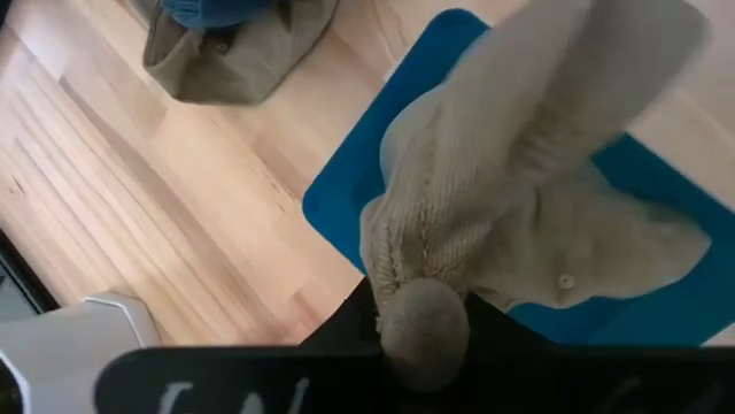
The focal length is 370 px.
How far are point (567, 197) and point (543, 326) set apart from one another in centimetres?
11.4

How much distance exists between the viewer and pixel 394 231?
3.28 inches

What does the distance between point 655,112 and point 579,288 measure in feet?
0.48

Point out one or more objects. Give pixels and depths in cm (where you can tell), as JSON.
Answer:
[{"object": "tan knit hat", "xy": [507, 173]}, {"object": "button", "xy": [563, 281], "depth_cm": 23.9}, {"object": "pompom", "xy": [423, 334]}]

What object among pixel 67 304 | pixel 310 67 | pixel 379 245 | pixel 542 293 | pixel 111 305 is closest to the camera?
pixel 379 245

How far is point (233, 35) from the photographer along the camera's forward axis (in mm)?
335

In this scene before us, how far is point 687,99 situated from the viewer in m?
0.26

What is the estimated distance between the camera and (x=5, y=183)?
52.3 cm

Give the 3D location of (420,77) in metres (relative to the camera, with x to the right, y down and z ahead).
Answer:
(0.038, -0.099, 0.277)

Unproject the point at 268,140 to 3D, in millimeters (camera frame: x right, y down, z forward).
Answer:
(-103, -70, 375)

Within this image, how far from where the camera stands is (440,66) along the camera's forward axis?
0.28 metres

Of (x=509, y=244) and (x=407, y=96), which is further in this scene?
(x=407, y=96)

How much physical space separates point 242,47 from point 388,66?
0.441 ft

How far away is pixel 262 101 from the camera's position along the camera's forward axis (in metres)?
0.37

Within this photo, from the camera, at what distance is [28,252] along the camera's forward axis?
528mm

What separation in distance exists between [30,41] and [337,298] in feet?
1.67

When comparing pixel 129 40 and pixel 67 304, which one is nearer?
pixel 129 40

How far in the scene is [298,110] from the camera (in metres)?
0.36
